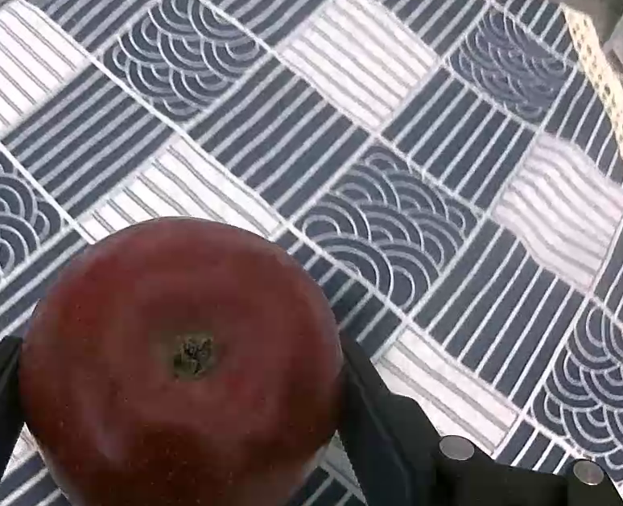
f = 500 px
Question: From the camera's point of view, which is nearer: the spot at pixel <322, 345> or the spot at pixel <19, 195>?
Answer: spot at pixel <322, 345>

Question: From the camera's point of view, which is nearer: the spot at pixel <154, 232> or the spot at pixel <255, 222>?
Answer: spot at pixel <154, 232>

Question: I'd like to know the distance between the spot at pixel <30, 76> and the spot at pixel <92, 6>. [cm] Just the number.
Answer: 6

